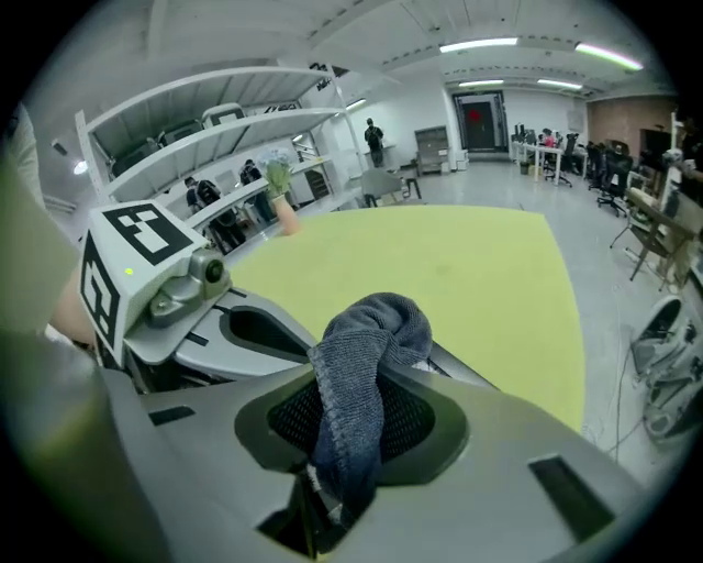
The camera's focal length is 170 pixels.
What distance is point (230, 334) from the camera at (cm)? about 9 cm
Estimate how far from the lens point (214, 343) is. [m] about 0.08 m
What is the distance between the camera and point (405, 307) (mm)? about 111 mm
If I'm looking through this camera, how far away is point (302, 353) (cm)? about 12 cm
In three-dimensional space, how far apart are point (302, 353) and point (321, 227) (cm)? about 45 cm
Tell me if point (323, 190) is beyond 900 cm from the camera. no
